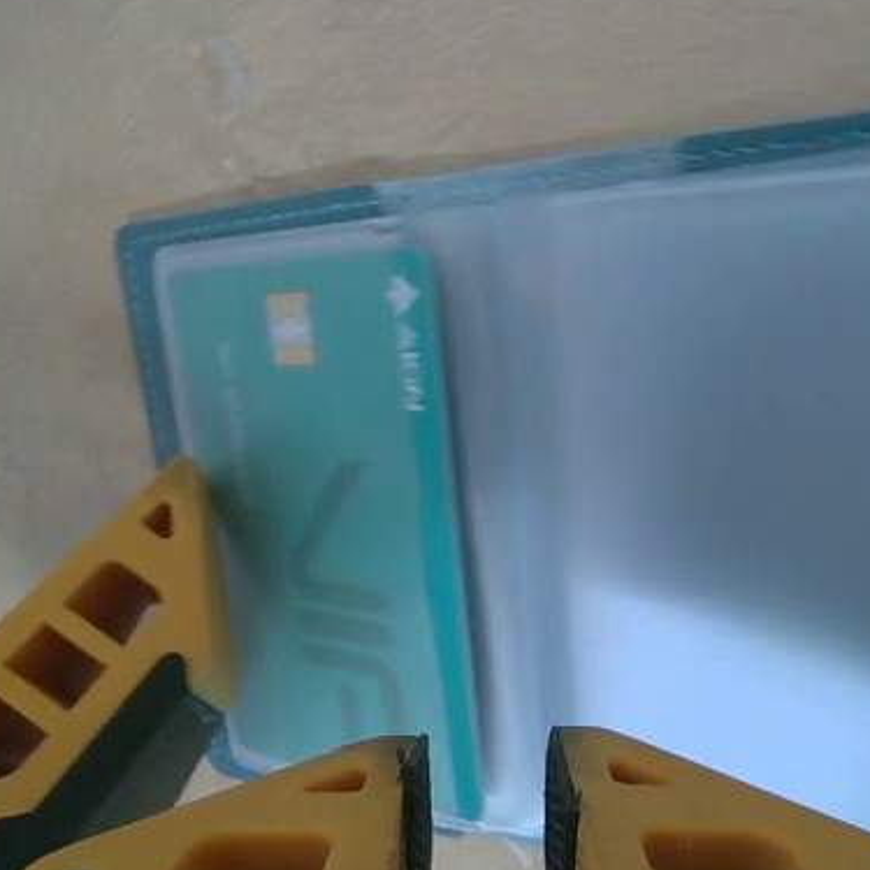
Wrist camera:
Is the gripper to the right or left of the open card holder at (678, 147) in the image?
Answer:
left
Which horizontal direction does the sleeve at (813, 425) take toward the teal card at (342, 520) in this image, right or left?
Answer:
left
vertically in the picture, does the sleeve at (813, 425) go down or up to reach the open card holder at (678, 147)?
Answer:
up
